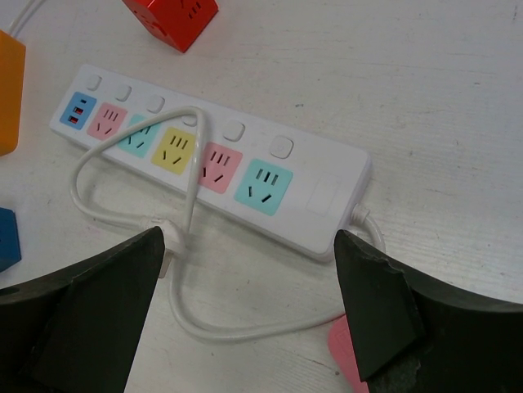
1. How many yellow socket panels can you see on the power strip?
There is one yellow socket panel.
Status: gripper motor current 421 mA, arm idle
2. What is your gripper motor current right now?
421 mA
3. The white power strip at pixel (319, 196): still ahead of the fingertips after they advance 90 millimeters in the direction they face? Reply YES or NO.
NO
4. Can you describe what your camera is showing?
A white power strip with coloured socket panels and a white cord lies on a pale surface between two dark gripper fingers, with some red, orange, blue and pink objects partly in view around it.
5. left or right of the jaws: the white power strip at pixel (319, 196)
right
